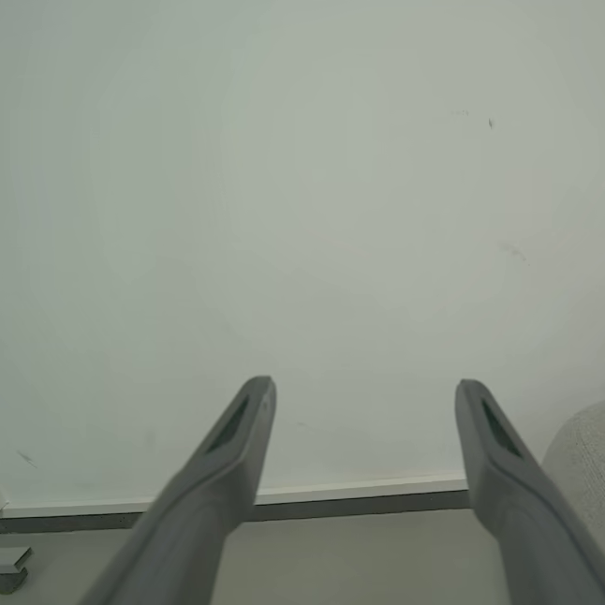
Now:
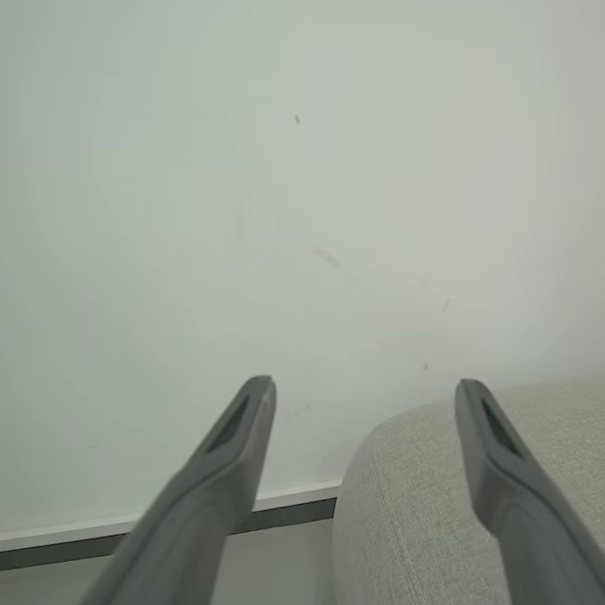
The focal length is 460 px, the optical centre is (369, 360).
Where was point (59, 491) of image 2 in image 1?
[278, 465]
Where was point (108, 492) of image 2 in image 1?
[316, 468]
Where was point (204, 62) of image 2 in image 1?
[404, 84]
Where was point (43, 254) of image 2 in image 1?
[273, 267]
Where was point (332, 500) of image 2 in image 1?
hidden
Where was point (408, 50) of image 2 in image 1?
[600, 36]
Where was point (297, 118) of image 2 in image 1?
[488, 121]
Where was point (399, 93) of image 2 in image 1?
[590, 80]
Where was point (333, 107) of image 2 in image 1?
[523, 105]
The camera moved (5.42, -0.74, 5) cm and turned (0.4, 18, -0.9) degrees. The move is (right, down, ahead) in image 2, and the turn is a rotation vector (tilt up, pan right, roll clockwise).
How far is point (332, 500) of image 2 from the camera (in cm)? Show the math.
In image 1: hidden, so can't triangulate
Depth ≈ 77.6 cm
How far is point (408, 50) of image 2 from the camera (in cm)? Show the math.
In image 1: (600, 36)
Lens distortion: too large to triangulate
Depth ≈ 52.1 cm
